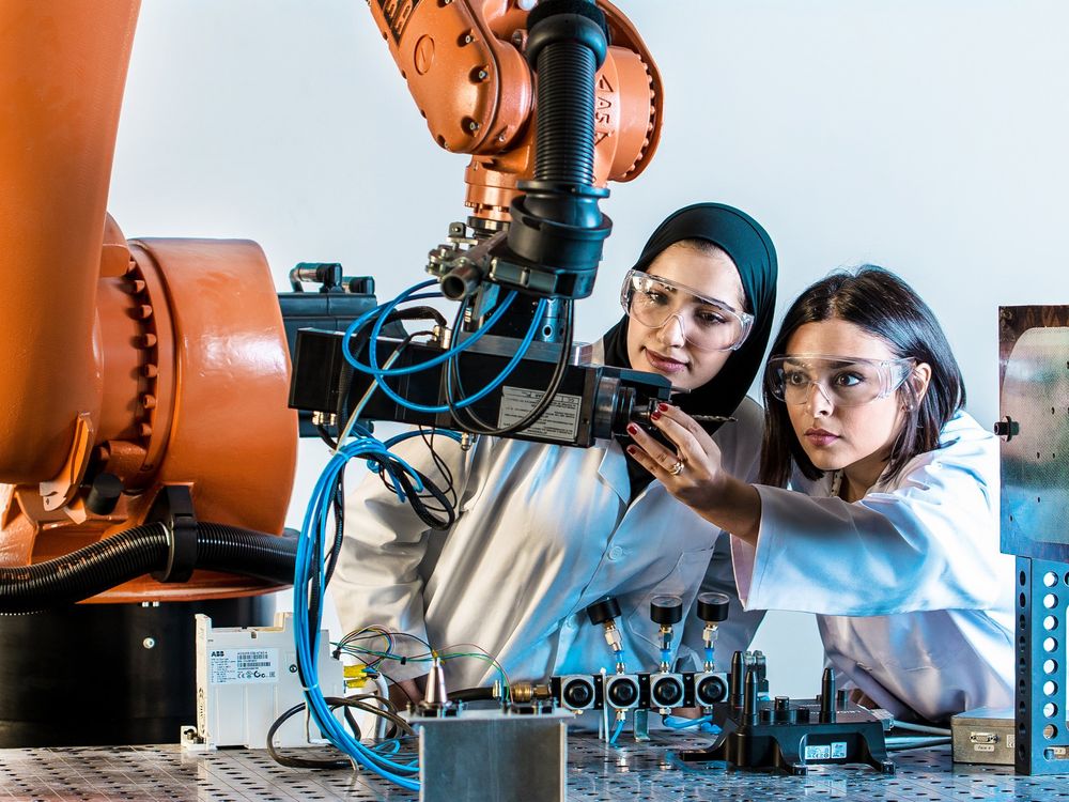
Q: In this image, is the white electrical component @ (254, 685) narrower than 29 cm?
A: yep
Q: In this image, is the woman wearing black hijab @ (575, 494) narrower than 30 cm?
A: nope
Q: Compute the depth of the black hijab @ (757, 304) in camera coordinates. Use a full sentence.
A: In camera coordinates, the black hijab @ (757, 304) has a depth of 2.45 m.
